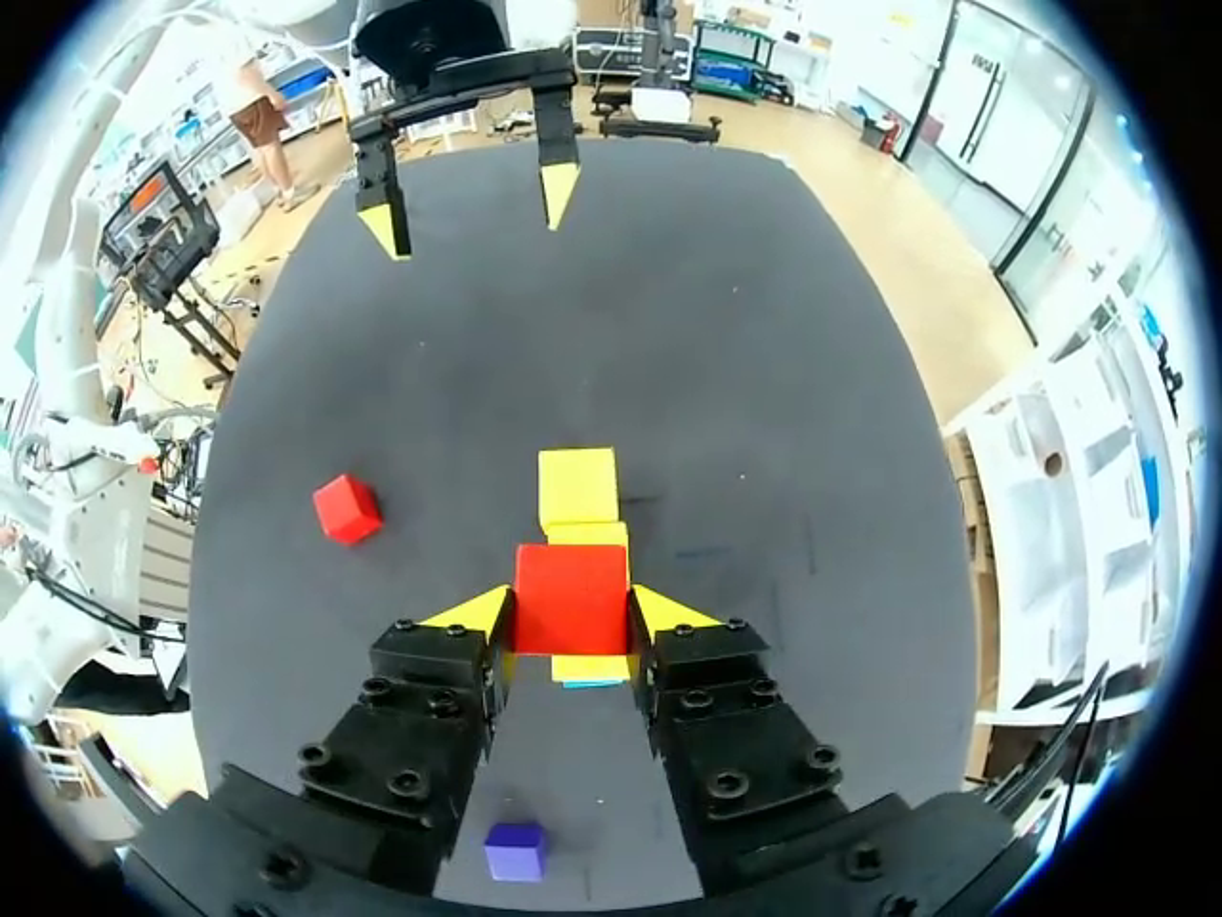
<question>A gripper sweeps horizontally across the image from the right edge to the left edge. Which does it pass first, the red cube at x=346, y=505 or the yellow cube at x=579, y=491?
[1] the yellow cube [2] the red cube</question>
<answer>1</answer>
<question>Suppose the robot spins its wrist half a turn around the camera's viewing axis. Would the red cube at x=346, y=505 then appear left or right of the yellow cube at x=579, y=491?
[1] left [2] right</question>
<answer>2</answer>
